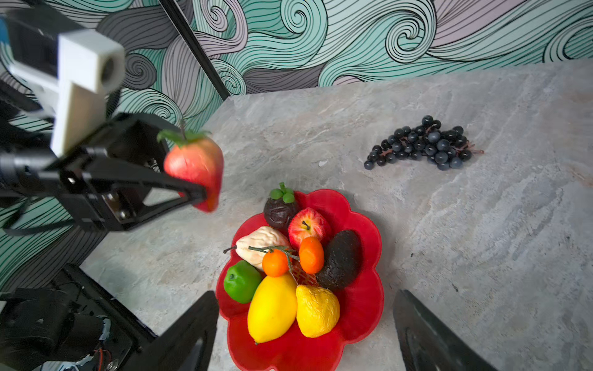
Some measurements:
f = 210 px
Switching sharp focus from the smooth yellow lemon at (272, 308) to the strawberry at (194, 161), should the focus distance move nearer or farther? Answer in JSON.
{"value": "nearer"}

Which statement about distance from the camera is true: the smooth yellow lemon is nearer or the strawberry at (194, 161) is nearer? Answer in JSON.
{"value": "the strawberry is nearer"}

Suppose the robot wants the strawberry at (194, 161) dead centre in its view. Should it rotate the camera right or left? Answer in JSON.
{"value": "left"}

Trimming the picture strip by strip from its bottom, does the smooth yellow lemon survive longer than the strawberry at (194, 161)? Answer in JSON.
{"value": "no"}

